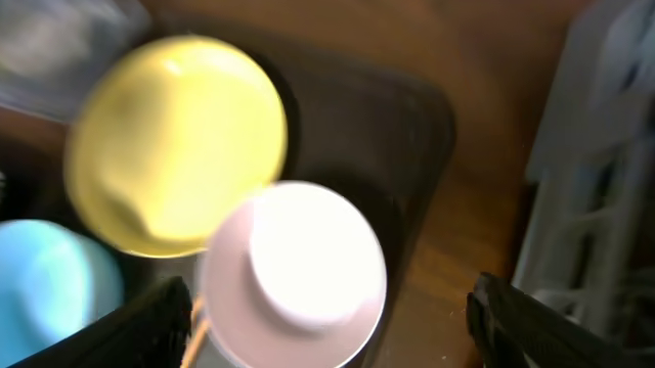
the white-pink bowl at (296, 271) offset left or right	0.022 m left
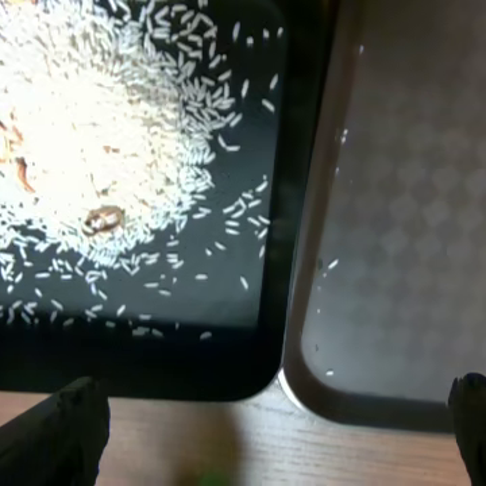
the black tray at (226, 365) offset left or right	0.025 m left
